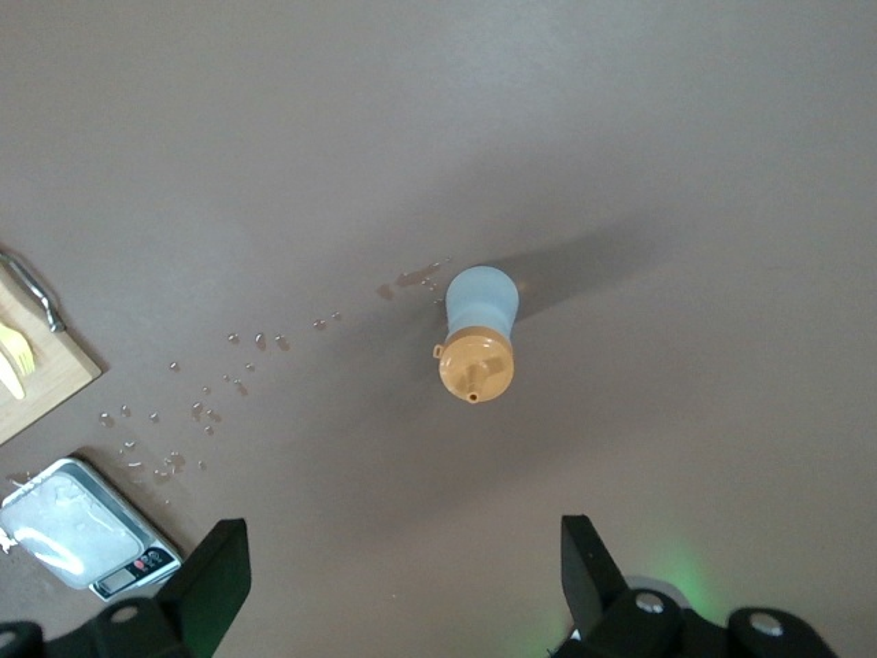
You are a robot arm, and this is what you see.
What is the separation between the fingertips and the bottle @ (478, 336)?
[A] 0.219 m [B] 0.480 m
=> [A]
